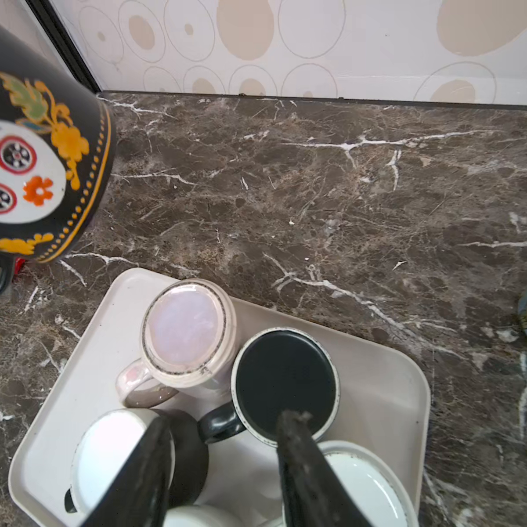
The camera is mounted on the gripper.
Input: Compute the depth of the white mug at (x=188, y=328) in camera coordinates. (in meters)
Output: About 0.235m
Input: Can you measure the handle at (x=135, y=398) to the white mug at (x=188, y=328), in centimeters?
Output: About 8.2cm
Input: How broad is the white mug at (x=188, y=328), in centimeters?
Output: About 7.9cm
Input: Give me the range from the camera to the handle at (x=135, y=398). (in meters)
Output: About 0.258m
